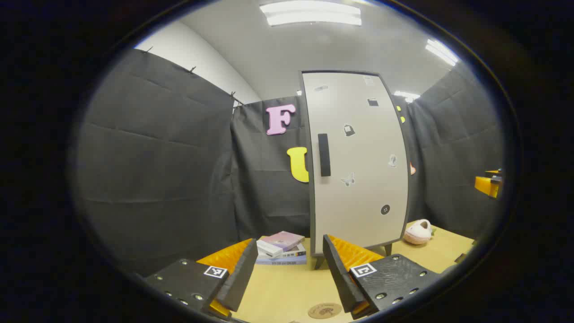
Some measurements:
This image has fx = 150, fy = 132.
[request] Let me know the depth of the spot at pixel (x=308, y=197). No need to be exact. Use a full sentence.
[reply] The distance between the lens and the spot at pixel (x=308, y=197) is 42 inches.
[request] In terms of distance from the camera, does the spot at pixel (x=231, y=228) exceed the dark vertical handle at (x=323, y=154)? Answer yes or no.
[reply] Yes
[request] Hey, which is nearer the camera, the spot at pixel (x=250, y=98) or the tall pale cabinet at (x=359, y=161)? Use a full sentence.
[reply] In this photo, of the spot at pixel (x=250, y=98) and the tall pale cabinet at (x=359, y=161), the one closer to the camera is the tall pale cabinet at (x=359, y=161).
[request] Determine whether the spot at pixel (x=193, y=223) or the spot at pixel (x=313, y=92) is closer to the camera. Use a full sentence.
[reply] Comparing the spot at pixel (x=193, y=223) with the spot at pixel (x=313, y=92), the nearer to the camera is the spot at pixel (x=313, y=92).
